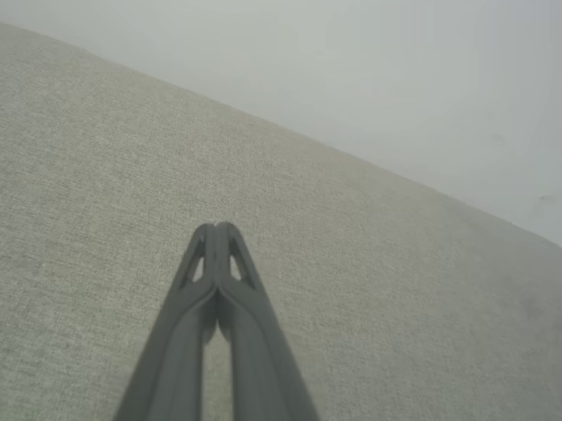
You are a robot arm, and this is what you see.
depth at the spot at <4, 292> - 15.4cm
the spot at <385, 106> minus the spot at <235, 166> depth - 32.9cm
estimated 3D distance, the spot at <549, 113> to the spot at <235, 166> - 64.4cm
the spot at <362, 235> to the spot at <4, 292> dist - 27.1cm
